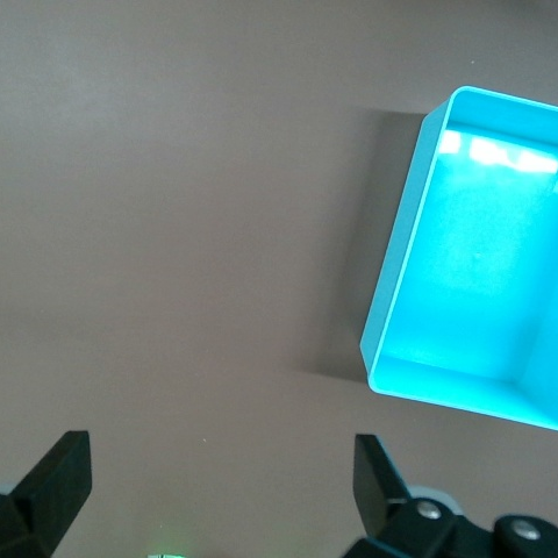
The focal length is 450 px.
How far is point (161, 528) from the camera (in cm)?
64.8
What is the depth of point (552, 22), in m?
0.50
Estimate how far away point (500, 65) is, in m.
0.51
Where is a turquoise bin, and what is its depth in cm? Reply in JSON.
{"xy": [498, 308], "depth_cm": 56.6}
